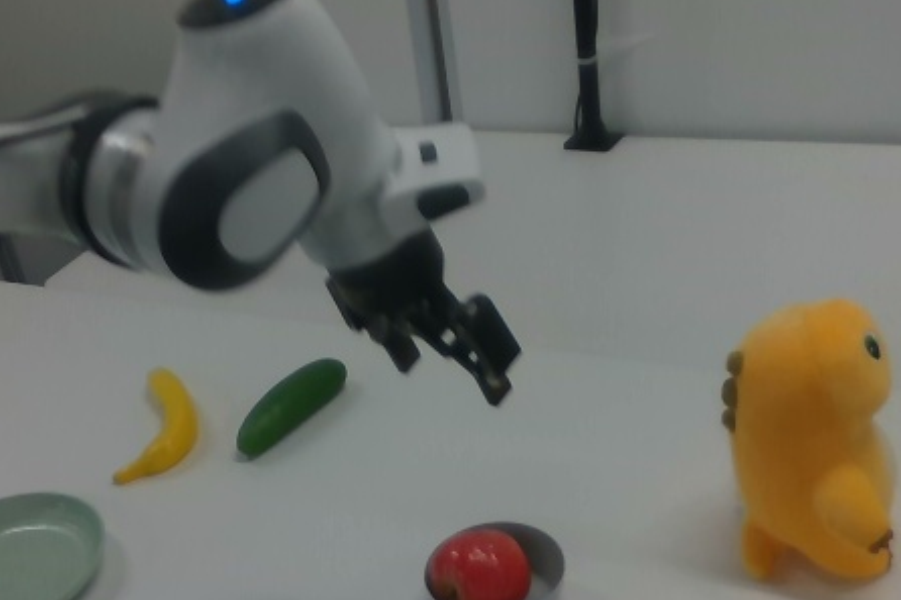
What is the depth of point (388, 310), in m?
0.81
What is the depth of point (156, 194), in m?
0.64
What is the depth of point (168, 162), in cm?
64.5
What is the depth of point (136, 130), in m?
0.67
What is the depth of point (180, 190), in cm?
64.2
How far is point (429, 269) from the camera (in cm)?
80.1
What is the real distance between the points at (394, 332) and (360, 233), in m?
0.18
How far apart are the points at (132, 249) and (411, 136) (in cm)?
19.7
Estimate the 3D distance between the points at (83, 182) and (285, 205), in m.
0.12
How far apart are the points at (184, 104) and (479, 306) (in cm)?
24.3
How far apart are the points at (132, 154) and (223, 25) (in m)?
0.08
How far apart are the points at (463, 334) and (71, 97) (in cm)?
28.4
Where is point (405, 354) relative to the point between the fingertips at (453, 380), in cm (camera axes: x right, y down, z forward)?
-3.6, -2.0, 1.8
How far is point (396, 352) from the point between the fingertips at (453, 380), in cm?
4.9
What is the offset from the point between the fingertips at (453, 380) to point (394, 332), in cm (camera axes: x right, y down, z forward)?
-4.4, -3.6, 0.4
